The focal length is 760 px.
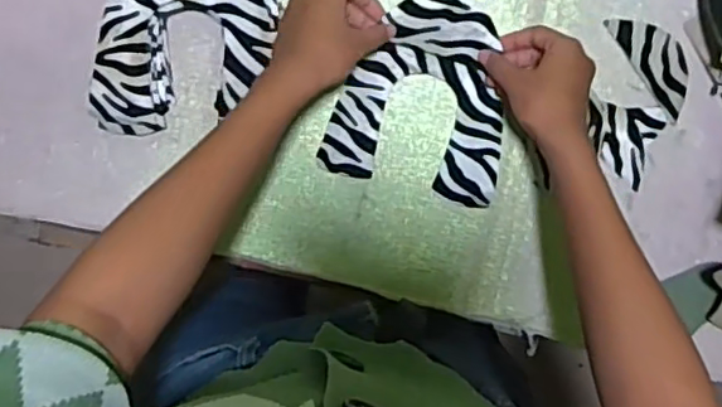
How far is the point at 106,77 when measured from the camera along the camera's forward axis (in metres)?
0.627

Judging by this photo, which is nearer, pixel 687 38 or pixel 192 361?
pixel 192 361

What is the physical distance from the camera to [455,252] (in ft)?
2.204

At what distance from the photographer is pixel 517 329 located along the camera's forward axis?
26.38 inches

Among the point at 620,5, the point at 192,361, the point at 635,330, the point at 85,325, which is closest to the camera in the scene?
the point at 85,325

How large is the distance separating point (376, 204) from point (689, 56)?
298mm

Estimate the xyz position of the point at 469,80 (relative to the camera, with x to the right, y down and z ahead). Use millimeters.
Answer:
(93, -105, 647)

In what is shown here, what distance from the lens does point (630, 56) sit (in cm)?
64.7

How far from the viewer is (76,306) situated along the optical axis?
0.395 m

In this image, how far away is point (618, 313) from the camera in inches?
18.54

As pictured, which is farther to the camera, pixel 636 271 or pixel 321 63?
pixel 321 63

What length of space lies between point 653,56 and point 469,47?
161mm

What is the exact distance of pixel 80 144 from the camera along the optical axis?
67.6cm

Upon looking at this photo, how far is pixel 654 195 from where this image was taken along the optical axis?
0.664 m

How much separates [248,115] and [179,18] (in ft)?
0.620

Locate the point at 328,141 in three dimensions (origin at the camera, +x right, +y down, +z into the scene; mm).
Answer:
(-28, -53, 655)

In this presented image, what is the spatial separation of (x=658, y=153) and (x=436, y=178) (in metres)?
0.195

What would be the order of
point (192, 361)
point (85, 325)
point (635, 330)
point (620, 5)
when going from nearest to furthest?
point (85, 325) < point (635, 330) < point (192, 361) < point (620, 5)

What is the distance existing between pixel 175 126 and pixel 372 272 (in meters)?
0.214

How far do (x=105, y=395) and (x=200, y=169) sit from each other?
162mm

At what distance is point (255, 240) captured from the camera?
66.4cm

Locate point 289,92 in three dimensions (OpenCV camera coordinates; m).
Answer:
(-0.049, -0.075, 0.515)

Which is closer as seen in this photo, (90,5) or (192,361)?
(192,361)
